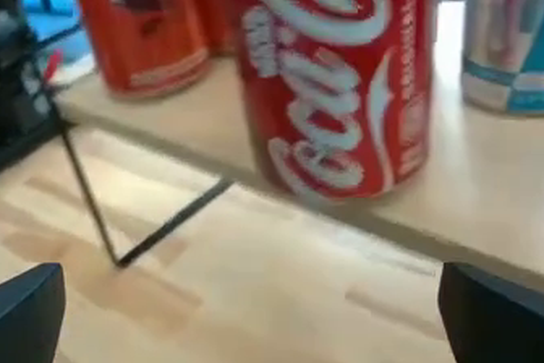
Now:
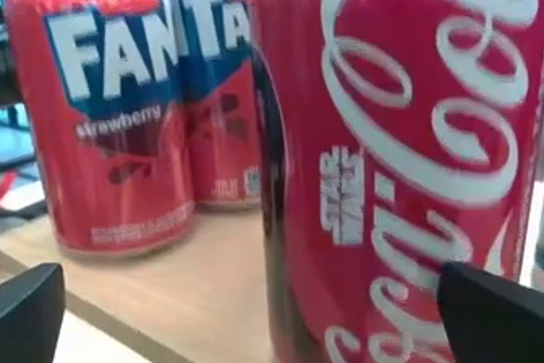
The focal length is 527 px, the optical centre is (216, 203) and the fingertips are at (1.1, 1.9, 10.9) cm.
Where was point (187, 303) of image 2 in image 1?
[208, 121]
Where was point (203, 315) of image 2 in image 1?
[220, 128]
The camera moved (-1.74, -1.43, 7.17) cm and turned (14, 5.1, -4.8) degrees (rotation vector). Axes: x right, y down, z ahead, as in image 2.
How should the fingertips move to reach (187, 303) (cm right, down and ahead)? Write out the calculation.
Same point in image 1: (208, 121)
Lens distortion: small
With the camera's turn undone = (208, 121) rotated by (-14, -5.1, 4.8) degrees = (162, 248)
Parallax in y = 248 - 303 = -55 px
Pixels from centre = 248 - 203 = 45 px
Depth = (focal length * move down - pixels from centre * move ahead) / parallax = (527 * (-1.43) - 45 * 7.17) / (-55) = (-753.61 - 322.65) / (-55) = -1076.26 / (-55) = 19.6 cm
Right of the camera = (x - centre x) * depth / focal length = (187 - 216) * 19.6 / 527 = -1.1 cm
Down from the camera = (y - centre y) * depth / focal length = (303 - 203) * 19.6 / 527 = 3.7 cm
Offset = (right, down, depth) - fingertips = (-1.1, 3.7, 19.6) - (1.1, 1.9, 10.9) = (-2.2, 1.8, 8.7) cm
Between the fingers? no
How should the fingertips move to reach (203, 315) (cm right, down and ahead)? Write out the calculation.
Same point in image 1: (220, 128)
Lens distortion: small
With the camera's turn undone = (220, 128) rotated by (-14, -5.1, 4.8) degrees = (174, 256)
Parallax in y = 256 - 315 = -59 px
Pixels from centre = 256 - 203 = 53 px
Depth = (focal length * move down - pixels from centre * move ahead) / parallax = (527 * (-1.43) - 53 * 7.17) / (-59) = (-753.61 - 380.01) / (-59) = -1133.62 / (-59) = 19.2 cm
Right of the camera = (x - centre x) * depth / focal length = (203 - 216) * 19.2 / 527 = -0.5 cm
Down from the camera = (y - centre y) * depth / focal length = (315 - 203) * 19.2 / 527 = 4.1 cm
Offset = (right, down, depth) - fingertips = (-0.5, 4.1, 19.2) - (1.1, 1.9, 10.9) = (-1.6, 2.2, 8.3) cm
Between the fingers? no
